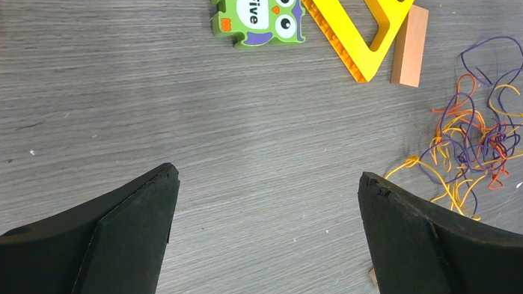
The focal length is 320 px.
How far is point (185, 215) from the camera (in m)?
0.248
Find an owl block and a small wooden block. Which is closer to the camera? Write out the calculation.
Owl block: pixel (260, 13), depth ≈ 23.6 cm
Small wooden block: pixel (410, 39), depth ≈ 30.6 cm
Depths: 23.6 < 30.6
Answer: owl block
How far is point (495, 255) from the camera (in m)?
0.058
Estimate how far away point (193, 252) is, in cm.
25.3
